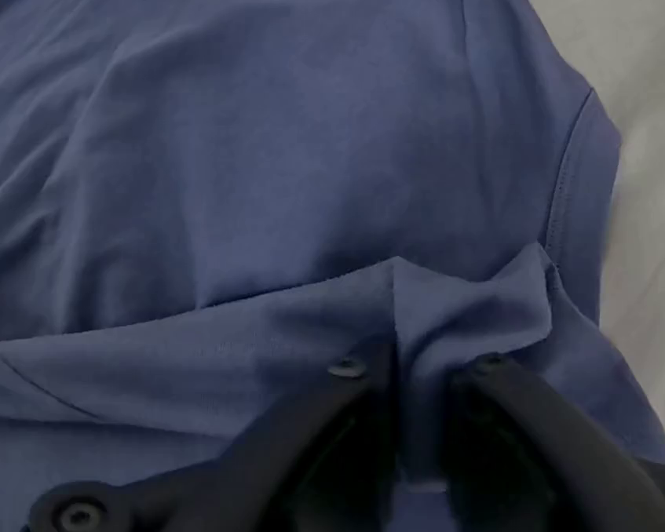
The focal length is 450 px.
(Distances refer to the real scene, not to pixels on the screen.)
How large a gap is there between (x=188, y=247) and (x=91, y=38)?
13.1 cm

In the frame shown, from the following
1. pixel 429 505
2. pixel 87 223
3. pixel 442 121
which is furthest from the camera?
pixel 87 223

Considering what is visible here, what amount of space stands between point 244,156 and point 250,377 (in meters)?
0.072

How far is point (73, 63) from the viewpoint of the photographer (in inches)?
7.39

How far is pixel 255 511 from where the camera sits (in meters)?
0.058

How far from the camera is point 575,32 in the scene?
0.448 feet

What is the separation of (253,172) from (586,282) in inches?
4.36

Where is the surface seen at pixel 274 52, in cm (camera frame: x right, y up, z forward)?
(-2.4, 7.8, 15.3)

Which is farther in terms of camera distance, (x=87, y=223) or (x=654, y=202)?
(x=87, y=223)

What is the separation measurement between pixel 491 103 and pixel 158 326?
0.131 meters

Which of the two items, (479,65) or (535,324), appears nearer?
(535,324)

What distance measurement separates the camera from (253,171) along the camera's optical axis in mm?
147

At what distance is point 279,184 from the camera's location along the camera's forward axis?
14.2 centimetres

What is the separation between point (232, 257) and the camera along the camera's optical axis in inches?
5.59

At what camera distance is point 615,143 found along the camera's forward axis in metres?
0.117

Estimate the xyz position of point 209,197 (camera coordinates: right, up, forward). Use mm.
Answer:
(-43, 22, 150)

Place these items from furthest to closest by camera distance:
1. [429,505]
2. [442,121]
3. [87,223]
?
[87,223]
[442,121]
[429,505]

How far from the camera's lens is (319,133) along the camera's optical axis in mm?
141

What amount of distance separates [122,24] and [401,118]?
151 mm

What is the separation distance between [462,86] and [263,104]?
0.232 ft

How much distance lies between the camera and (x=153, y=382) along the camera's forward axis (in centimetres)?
13.9

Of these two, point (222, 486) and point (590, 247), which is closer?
point (222, 486)

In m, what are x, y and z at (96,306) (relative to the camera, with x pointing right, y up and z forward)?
(-0.087, -0.019, 0.155)
